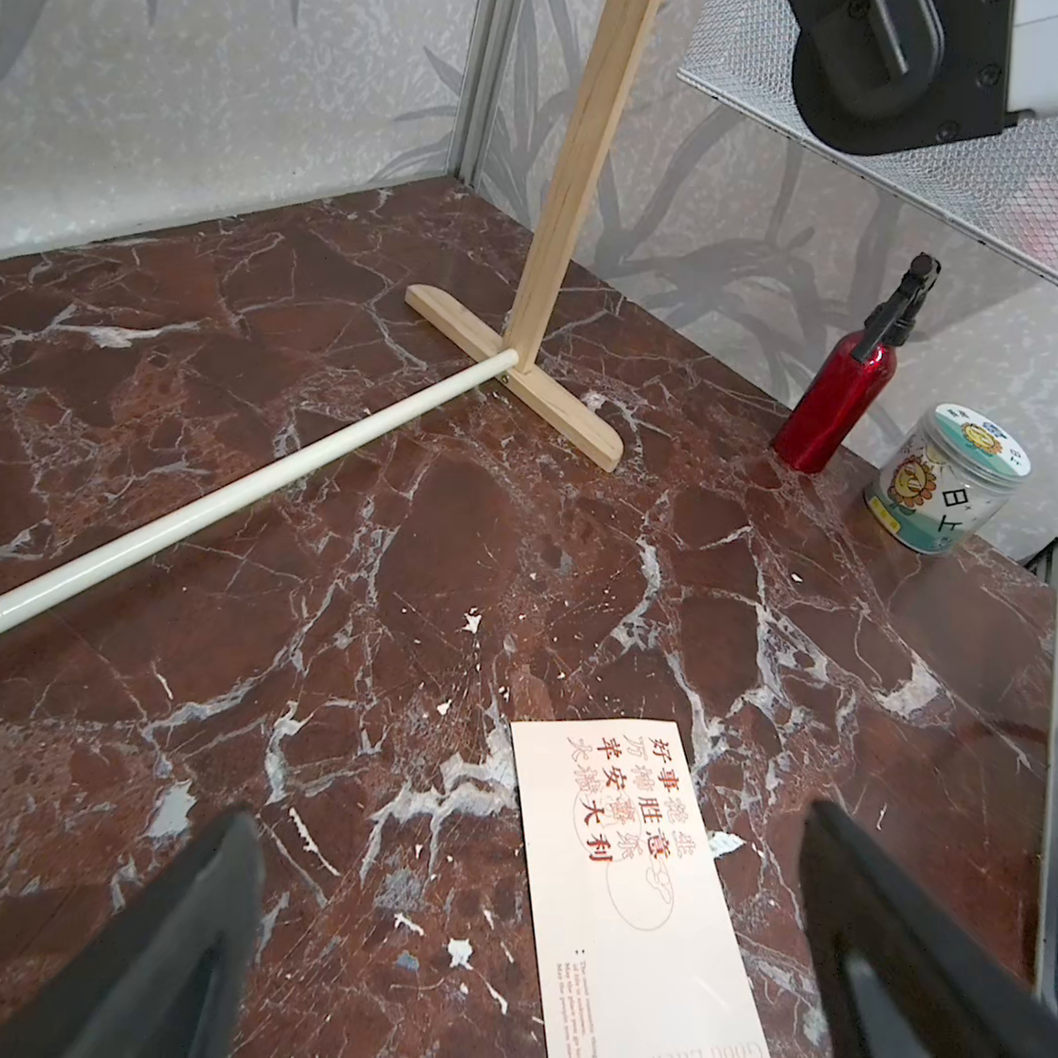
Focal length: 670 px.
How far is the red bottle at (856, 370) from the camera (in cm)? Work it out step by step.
Actual size ≈ 18.7 cm
Edge pixels: (787, 464), (937, 263)
Size in pixels = sqrt((937 - 787)^2 + (464 - 263)^2) = 251 px
Distance = focal length * actual size / size in pixels = 670 * 18.7 / 251 = 49.9 cm
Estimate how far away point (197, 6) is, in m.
0.512
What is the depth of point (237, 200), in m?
0.621
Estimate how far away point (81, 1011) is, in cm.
6.1
